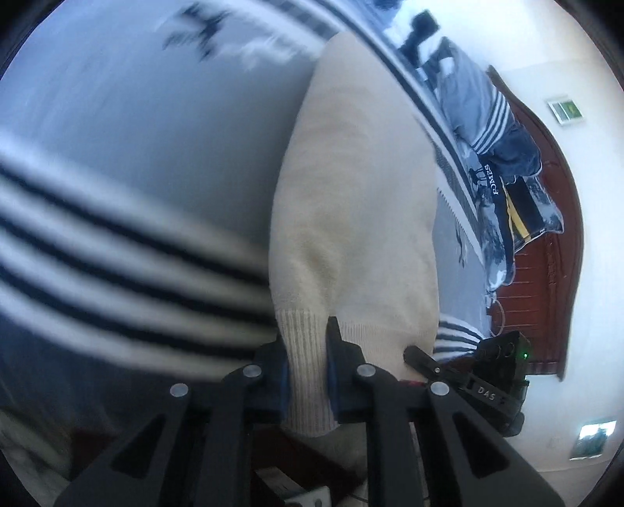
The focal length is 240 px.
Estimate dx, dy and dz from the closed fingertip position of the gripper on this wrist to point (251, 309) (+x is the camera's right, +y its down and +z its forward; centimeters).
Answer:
(-3.8, -0.3, 2.3)

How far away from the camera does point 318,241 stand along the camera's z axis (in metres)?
0.128

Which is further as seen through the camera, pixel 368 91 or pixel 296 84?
pixel 296 84

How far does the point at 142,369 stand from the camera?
4.06 inches

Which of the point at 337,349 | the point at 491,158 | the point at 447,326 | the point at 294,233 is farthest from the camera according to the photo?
the point at 491,158

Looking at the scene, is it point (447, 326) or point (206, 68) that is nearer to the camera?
point (206, 68)

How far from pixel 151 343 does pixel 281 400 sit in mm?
91

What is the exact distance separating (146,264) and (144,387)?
0.073m

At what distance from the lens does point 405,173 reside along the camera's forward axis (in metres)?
0.218

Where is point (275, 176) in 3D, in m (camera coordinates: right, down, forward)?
(-0.025, -0.065, 0.173)

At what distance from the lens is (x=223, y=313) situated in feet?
0.462

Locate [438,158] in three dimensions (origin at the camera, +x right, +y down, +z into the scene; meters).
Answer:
(0.305, -0.243, 0.470)

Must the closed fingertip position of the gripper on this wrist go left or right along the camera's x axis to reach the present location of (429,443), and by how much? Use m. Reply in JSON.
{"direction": "right", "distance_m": 0.036}

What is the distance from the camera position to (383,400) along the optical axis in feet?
0.198

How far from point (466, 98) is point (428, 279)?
0.759 metres

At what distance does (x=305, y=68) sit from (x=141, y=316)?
11.08 inches

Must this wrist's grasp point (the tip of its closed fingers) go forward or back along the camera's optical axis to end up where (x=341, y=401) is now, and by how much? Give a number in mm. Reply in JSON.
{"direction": "back", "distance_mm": 64}

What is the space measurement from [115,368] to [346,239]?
0.160 meters

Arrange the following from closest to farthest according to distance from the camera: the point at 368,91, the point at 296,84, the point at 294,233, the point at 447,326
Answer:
the point at 294,233
the point at 368,91
the point at 296,84
the point at 447,326

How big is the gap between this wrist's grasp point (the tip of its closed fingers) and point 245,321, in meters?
0.046

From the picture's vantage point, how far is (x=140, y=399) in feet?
0.322

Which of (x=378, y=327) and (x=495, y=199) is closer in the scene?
(x=378, y=327)

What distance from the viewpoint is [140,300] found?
10.8cm

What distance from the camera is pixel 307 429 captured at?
0.316ft

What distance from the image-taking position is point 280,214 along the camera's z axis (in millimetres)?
129

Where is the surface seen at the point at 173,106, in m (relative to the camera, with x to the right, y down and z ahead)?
(-0.094, -0.107, 0.120)
